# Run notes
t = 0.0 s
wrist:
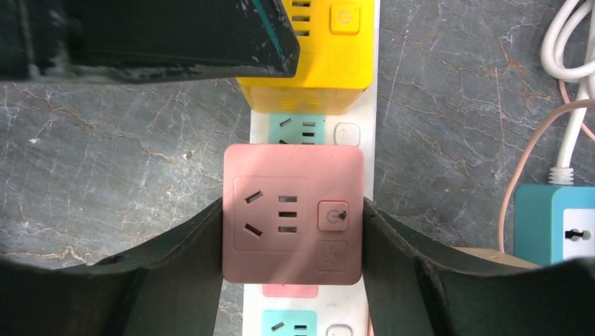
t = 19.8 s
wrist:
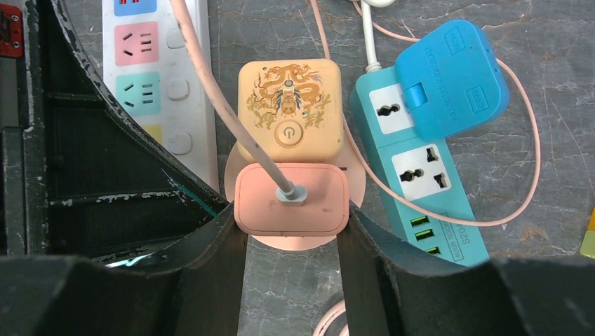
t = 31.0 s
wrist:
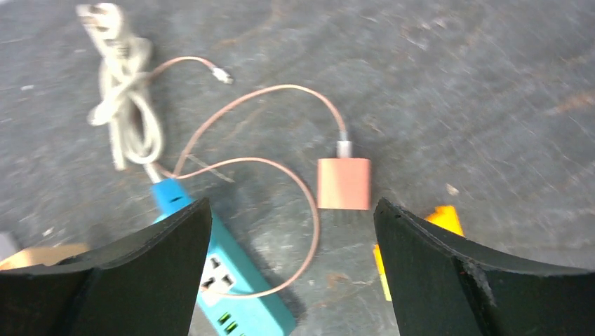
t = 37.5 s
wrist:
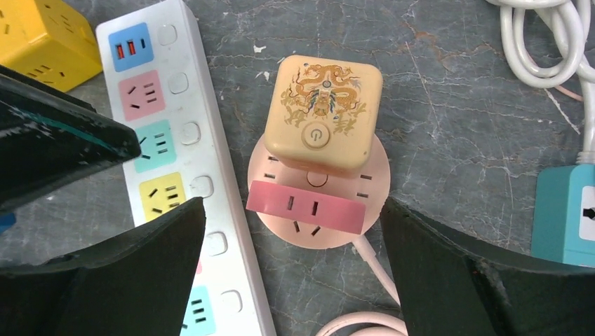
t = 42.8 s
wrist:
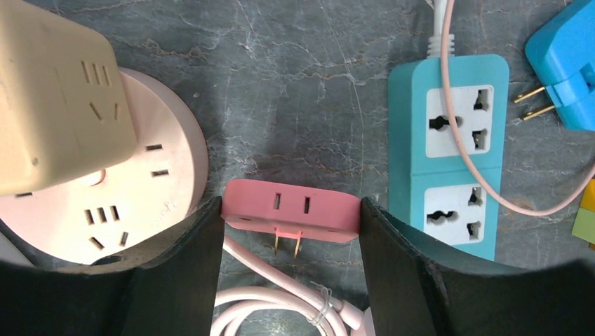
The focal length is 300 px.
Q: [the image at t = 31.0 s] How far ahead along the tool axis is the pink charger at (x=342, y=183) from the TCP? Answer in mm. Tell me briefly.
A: Around 67 millimetres forward.
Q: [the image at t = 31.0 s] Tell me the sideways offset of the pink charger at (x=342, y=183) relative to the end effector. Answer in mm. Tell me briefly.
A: 40 millimetres right, roughly.
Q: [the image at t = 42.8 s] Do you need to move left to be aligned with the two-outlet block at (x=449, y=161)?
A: Nope.
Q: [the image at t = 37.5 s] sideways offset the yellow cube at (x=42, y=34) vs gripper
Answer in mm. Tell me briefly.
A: Around 180 millimetres left.
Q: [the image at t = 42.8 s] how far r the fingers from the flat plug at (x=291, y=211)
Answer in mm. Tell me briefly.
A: Something like 23 millimetres.
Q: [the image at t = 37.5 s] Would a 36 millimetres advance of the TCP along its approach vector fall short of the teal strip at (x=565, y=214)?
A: Nope.
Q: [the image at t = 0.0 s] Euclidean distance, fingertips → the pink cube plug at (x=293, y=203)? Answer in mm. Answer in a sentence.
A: That's about 24 millimetres.
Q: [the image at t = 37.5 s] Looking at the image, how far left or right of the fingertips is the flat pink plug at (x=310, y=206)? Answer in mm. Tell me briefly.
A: Roughly 9 millimetres right.
